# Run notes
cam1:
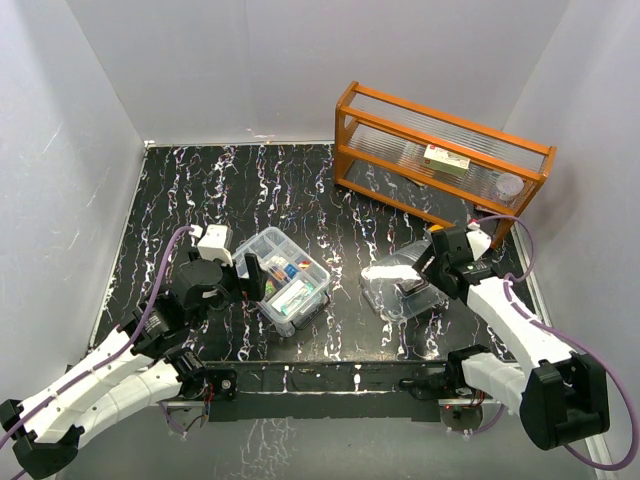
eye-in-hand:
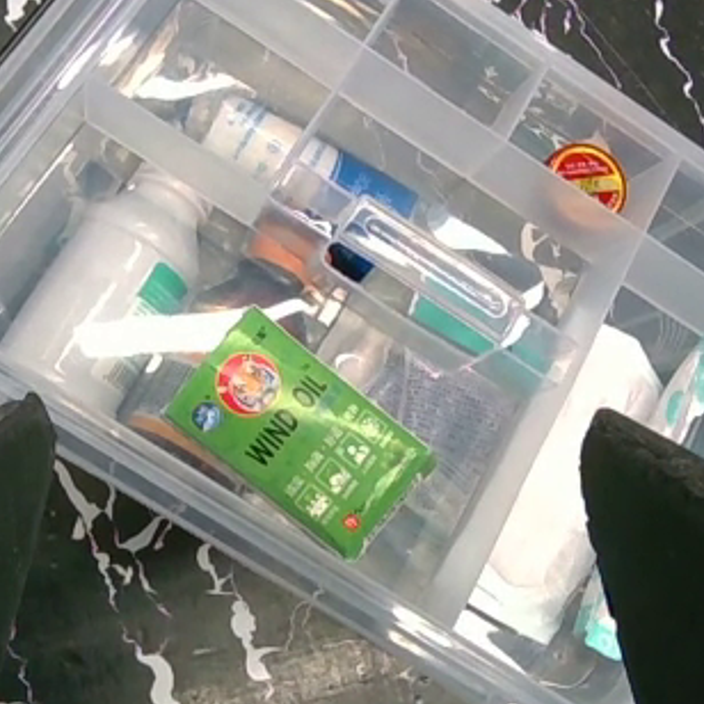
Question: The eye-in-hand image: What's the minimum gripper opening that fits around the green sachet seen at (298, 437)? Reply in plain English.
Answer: I'd estimate 3.3 cm.

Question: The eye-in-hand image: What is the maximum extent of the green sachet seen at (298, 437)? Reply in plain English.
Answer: 5.8 cm.

